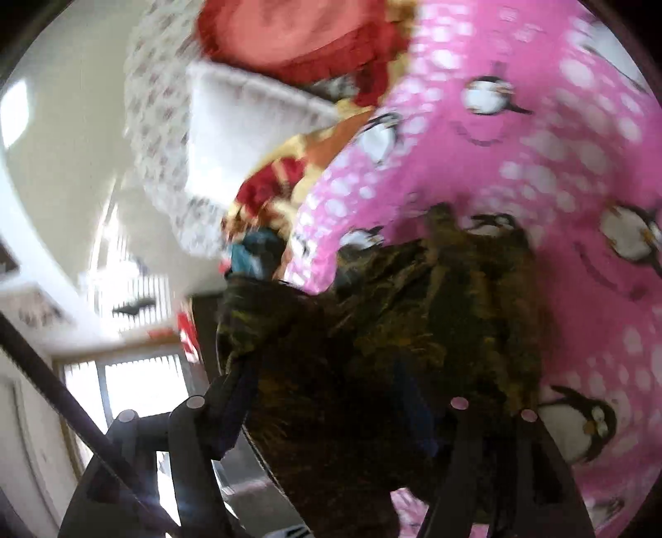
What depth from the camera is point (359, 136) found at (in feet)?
0.70

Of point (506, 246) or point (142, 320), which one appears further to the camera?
point (142, 320)

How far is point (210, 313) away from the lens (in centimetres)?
184.9

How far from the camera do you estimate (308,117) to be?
0.40m

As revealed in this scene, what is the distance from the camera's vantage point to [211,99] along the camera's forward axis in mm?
374

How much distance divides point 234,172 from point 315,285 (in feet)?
1.12

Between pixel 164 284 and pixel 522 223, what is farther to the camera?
pixel 164 284

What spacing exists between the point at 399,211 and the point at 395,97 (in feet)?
0.36

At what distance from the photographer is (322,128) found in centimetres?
40.7

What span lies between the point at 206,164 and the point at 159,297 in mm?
1580

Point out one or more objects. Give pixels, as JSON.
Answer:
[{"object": "garment", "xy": [413, 339]}]

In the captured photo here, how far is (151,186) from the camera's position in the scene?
62.0cm

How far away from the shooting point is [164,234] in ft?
3.95

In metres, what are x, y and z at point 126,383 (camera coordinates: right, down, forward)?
(-2.038, 1.015, 1.845)

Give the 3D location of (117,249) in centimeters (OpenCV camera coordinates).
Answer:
(-122.0, -20.3, 109.9)

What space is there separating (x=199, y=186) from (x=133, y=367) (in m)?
2.42

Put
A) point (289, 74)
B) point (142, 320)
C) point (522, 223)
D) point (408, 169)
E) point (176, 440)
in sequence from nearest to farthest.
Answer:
point (176, 440), point (522, 223), point (408, 169), point (289, 74), point (142, 320)

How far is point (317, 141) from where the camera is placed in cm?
28.2
